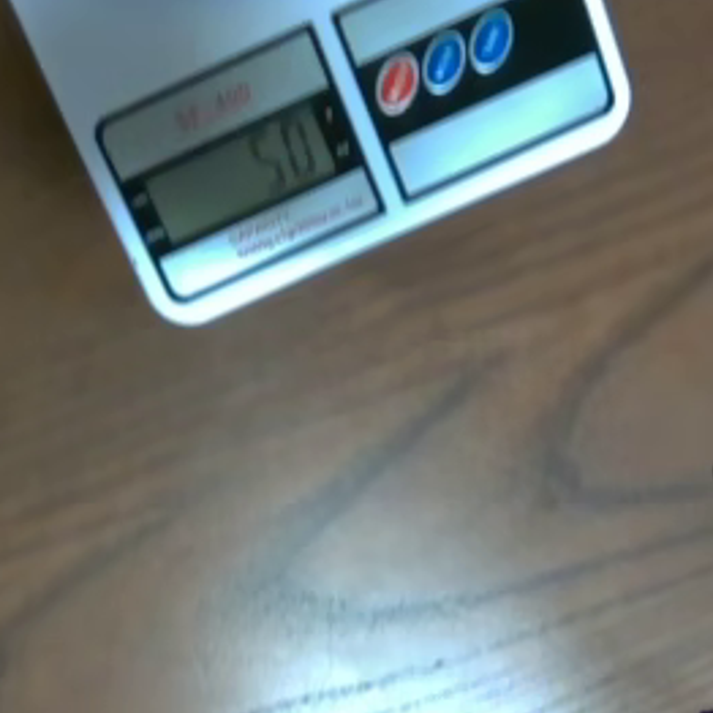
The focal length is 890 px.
Edge to edge, the display spans 2.1 centimetres.
At its longest, the display measures roughly 5.1 centimetres.
